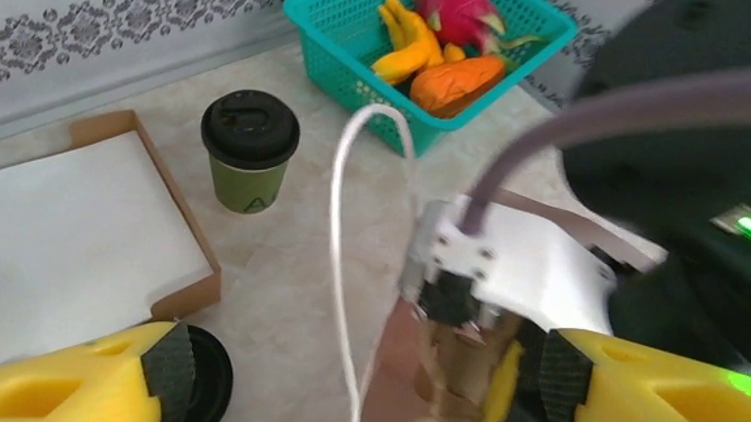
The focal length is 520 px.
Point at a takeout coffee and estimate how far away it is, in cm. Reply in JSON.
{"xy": [251, 153], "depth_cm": 44.0}
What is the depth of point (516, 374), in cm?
20.8
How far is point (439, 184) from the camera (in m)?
0.620
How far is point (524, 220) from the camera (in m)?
0.197
